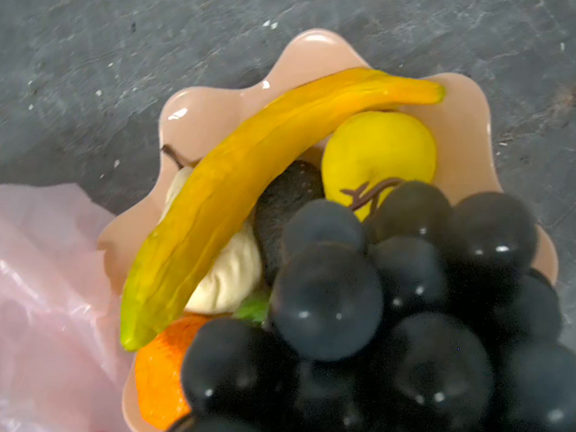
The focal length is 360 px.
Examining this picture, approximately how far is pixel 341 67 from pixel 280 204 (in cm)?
8.9

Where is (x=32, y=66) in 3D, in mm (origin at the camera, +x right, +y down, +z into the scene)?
(-240, -131, 395)

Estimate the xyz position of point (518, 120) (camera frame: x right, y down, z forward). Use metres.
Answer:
(0.165, -0.064, 0.245)

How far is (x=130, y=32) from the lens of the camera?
369mm

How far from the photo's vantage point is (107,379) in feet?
0.714

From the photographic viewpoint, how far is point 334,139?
19.1cm

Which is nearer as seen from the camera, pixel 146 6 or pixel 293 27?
pixel 293 27

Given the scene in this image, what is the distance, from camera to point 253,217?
9.01 inches

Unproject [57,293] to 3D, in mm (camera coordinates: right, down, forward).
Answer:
(-114, 37, 198)

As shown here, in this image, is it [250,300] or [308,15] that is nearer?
[250,300]

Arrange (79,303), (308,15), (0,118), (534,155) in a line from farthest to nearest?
(0,118)
(308,15)
(534,155)
(79,303)

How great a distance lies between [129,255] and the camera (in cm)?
24.5

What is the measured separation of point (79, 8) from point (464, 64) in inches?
14.19

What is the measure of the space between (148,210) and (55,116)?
0.187m

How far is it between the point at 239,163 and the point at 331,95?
0.063 meters

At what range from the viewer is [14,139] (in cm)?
38.1

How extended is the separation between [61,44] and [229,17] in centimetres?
17.0

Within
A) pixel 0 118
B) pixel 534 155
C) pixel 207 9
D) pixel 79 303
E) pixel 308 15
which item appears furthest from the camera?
pixel 0 118

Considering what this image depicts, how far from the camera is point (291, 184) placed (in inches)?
8.82

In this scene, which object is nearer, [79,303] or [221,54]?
[79,303]

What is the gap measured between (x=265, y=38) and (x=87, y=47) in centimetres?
17.5

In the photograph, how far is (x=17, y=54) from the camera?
405 mm

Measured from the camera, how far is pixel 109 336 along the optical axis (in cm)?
21.4
